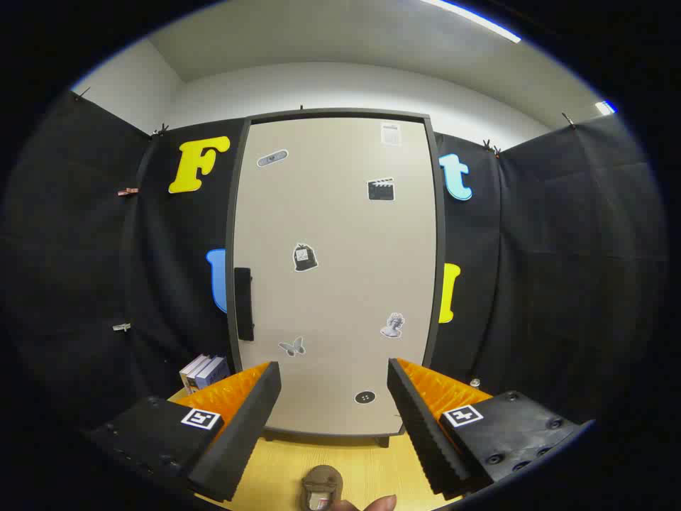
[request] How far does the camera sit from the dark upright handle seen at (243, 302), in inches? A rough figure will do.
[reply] Seen from the camera, the dark upright handle seen at (243, 302) lies at a depth of 14 inches.
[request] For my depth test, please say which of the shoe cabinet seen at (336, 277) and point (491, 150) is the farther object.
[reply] Between point (491, 150) and the shoe cabinet seen at (336, 277), the one that lies farther from the camera is point (491, 150).
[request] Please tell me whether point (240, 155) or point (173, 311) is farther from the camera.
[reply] Between point (240, 155) and point (173, 311), the more distant from the lens is point (173, 311).
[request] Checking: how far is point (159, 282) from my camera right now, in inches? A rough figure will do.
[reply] Seen from the camera, point (159, 282) lies at a depth of 32 inches.
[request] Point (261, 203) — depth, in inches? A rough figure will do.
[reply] The camera's distance to point (261, 203) comes out to 15 inches.
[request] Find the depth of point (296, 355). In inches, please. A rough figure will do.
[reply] Along the camera's viewing axis, point (296, 355) is 14 inches out.
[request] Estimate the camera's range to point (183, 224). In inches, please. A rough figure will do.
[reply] As far as I can tell, point (183, 224) is 33 inches from the camera.
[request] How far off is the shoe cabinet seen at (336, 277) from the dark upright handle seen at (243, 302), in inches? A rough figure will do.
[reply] The dark upright handle seen at (243, 302) and the shoe cabinet seen at (336, 277) sit about 7 inches from each other.
